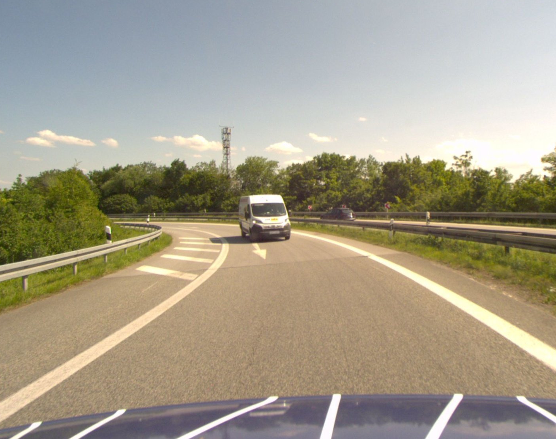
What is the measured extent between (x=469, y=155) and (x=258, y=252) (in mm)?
31863

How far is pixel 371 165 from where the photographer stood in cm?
5110

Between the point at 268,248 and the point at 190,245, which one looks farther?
the point at 190,245

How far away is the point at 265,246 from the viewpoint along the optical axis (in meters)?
17.3

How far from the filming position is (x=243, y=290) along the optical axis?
7.98 meters

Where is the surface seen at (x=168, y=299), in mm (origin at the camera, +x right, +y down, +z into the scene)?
(-2103, 1624, 7766)

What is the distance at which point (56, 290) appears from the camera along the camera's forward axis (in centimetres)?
932

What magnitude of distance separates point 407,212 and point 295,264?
23516 millimetres

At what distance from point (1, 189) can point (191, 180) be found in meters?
56.3

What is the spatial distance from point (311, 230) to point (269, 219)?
7014mm

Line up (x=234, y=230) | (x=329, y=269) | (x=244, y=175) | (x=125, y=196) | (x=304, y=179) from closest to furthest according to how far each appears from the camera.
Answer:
1. (x=329, y=269)
2. (x=234, y=230)
3. (x=304, y=179)
4. (x=244, y=175)
5. (x=125, y=196)

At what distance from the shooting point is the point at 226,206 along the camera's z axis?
67.2 meters

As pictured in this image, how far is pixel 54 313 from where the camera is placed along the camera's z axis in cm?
748

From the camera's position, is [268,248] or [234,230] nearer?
[268,248]

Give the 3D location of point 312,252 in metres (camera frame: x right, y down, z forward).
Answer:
(1.45, 1.26, 13.87)

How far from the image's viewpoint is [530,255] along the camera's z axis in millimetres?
7010

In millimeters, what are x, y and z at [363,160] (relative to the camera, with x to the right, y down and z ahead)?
(14025, -9392, 55926)

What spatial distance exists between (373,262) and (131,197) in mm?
82310

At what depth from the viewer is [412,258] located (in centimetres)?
1067

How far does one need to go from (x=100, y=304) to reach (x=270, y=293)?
3.36m

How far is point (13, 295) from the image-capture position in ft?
31.4

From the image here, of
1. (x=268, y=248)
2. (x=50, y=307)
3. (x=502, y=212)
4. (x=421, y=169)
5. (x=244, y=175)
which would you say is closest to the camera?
(x=50, y=307)

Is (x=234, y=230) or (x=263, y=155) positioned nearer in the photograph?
(x=234, y=230)
